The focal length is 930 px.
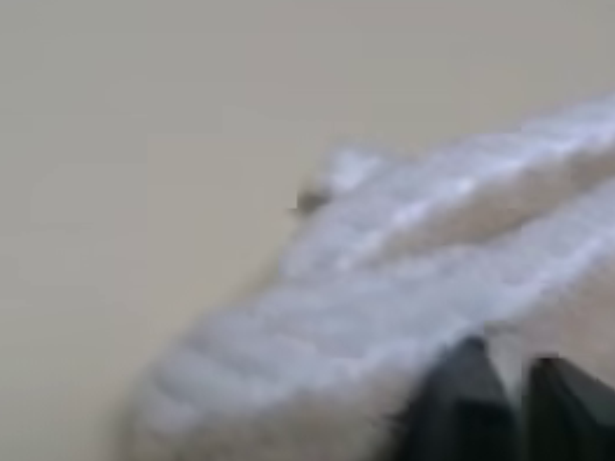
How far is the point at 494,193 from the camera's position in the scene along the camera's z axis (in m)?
0.140

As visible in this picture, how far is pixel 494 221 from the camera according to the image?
139 mm

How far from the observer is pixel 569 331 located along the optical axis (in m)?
0.126

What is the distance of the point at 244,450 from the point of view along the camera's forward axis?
106 millimetres

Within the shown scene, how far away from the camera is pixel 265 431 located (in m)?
0.107
